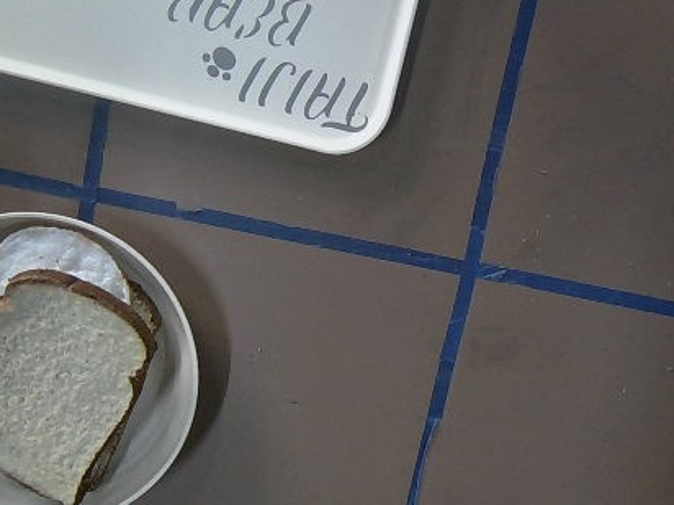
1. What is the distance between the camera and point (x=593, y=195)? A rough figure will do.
474 mm
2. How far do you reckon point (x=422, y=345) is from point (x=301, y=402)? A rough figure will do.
87 mm
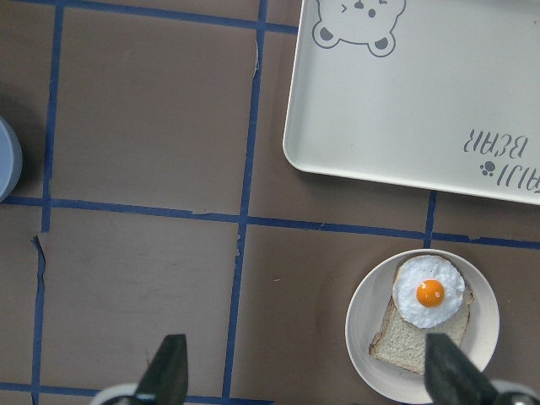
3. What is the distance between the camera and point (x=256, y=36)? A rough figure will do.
477 mm
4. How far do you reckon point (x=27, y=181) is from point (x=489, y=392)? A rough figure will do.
517 mm
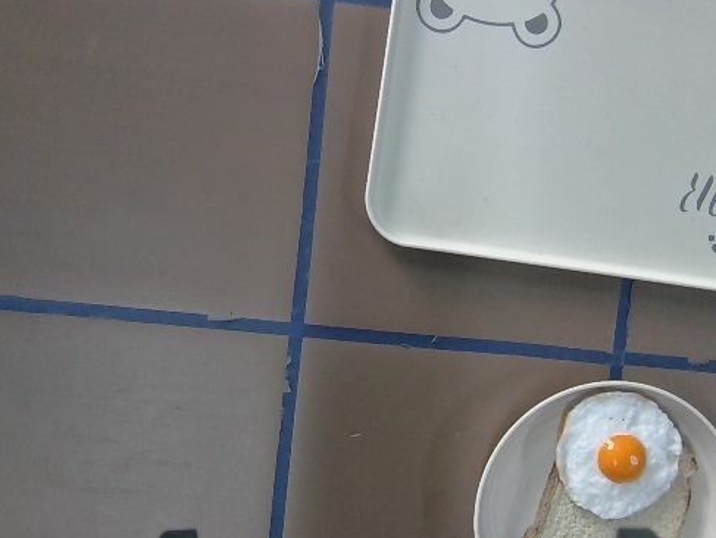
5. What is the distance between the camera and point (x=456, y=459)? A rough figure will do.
501 mm
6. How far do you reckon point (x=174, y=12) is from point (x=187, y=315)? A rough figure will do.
211 mm
